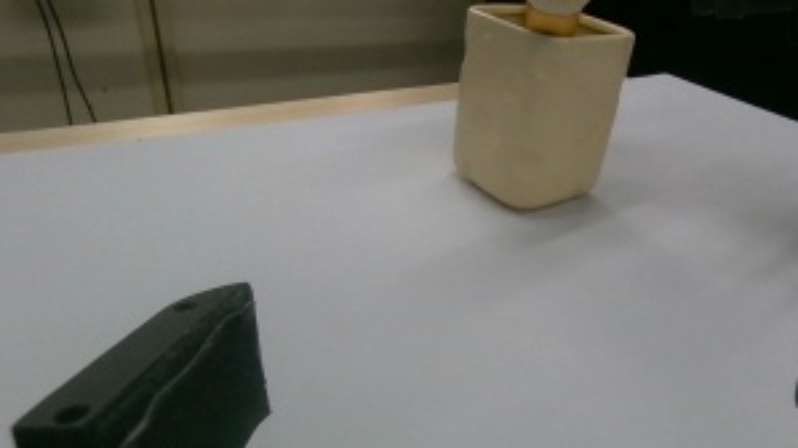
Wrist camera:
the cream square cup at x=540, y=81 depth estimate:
31.6 cm
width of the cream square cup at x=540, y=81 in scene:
9.6 cm
